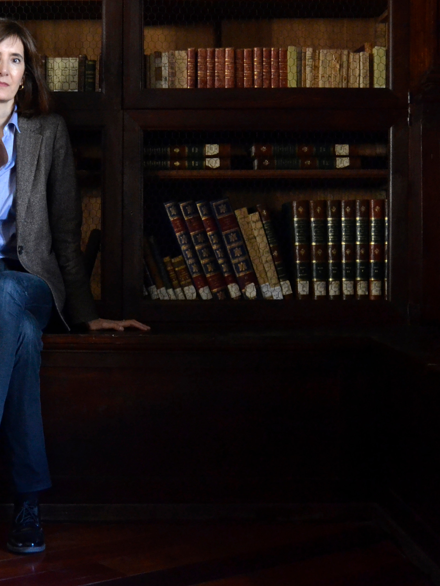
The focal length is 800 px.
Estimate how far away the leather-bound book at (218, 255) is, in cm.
262.7
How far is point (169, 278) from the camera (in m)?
2.639
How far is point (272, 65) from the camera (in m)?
2.586
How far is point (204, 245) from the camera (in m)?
2.627
